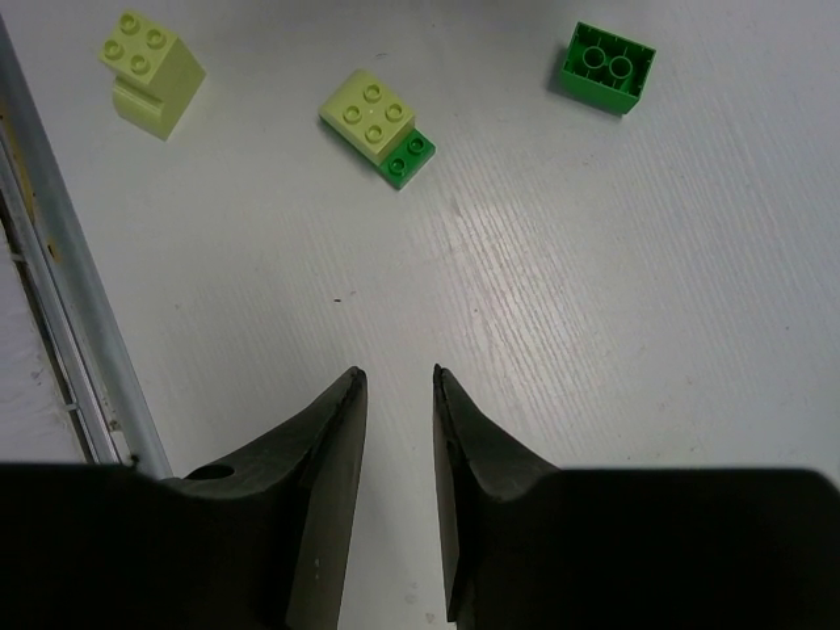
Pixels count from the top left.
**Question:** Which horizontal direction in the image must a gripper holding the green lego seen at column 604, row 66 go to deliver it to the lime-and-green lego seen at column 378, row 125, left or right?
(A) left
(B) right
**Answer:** A

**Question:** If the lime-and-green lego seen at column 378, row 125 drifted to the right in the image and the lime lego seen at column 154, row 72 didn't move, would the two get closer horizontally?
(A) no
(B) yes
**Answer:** A

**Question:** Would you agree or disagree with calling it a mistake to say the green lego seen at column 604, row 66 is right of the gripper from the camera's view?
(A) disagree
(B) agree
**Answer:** A

